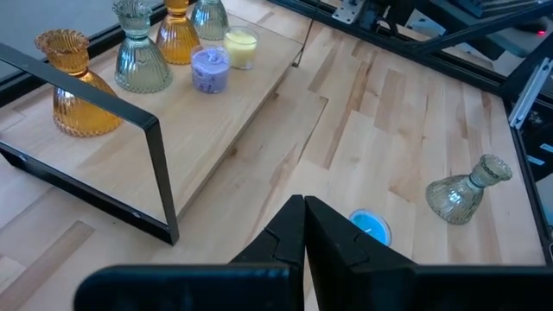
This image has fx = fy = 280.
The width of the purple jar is 4.5cm.
